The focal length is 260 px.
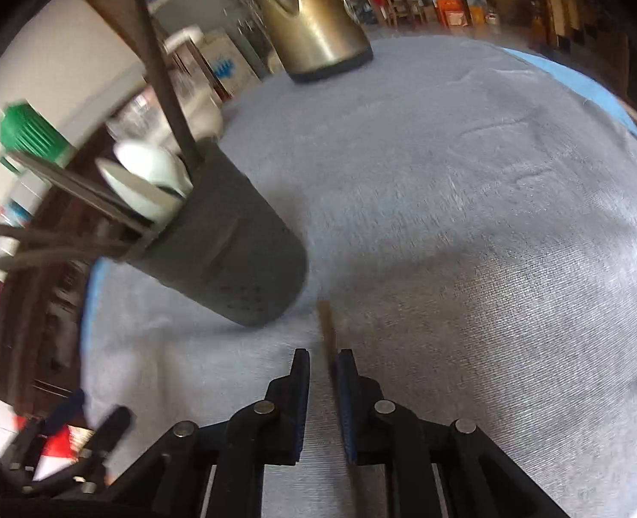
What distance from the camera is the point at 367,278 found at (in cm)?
15.2

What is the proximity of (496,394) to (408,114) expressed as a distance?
0.801 feet

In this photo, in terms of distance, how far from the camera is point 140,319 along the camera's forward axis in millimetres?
233

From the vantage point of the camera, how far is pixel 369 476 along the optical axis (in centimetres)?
9.5

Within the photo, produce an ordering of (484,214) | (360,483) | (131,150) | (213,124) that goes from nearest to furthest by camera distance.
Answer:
(360,483) < (131,150) < (484,214) < (213,124)

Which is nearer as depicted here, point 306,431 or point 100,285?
point 306,431

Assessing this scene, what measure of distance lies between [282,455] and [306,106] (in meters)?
0.367

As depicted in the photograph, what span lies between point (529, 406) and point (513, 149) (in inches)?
7.18

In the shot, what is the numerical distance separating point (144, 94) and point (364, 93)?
1.069 feet

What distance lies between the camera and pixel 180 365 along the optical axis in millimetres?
177

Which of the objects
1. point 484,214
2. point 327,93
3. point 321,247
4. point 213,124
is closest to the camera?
point 484,214

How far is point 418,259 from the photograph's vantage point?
0.474 feet

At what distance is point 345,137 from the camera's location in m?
0.236

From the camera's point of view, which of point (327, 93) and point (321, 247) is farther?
point (327, 93)

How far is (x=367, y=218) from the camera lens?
175mm

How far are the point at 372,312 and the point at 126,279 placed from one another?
335 mm

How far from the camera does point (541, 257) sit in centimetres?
11.1

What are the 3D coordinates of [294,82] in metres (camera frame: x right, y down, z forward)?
(-0.044, -0.324, 0.400)

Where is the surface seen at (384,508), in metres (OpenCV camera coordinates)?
(0.033, 0.121, 0.082)

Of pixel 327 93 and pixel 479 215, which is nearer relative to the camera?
pixel 479 215

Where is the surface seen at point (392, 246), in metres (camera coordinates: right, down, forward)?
(0.045, -0.008, 0.156)

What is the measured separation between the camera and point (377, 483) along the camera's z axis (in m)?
0.091

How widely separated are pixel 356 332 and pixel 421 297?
1.57 inches
